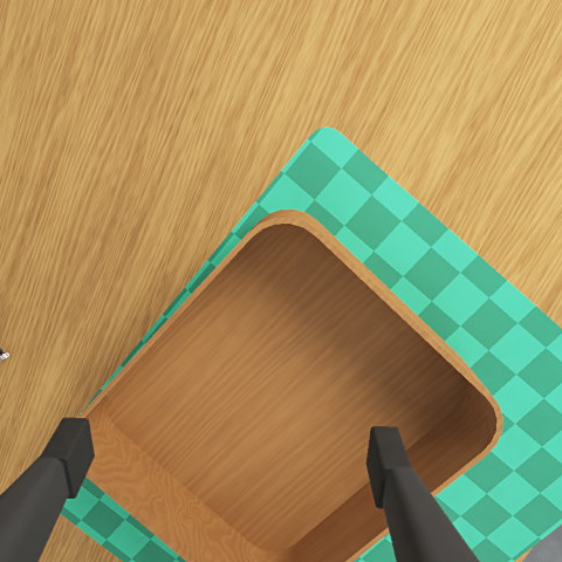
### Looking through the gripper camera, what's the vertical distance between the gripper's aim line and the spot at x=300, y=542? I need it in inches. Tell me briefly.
Just 7.9 inches down.

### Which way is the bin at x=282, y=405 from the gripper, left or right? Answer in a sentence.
For the bin, it's right.

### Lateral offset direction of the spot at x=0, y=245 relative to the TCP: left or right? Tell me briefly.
Looks like left.

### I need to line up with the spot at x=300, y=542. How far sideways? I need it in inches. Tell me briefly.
Estimate: 1.3 inches to the right.

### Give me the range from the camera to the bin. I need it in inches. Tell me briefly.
Depth: 12.3 inches.

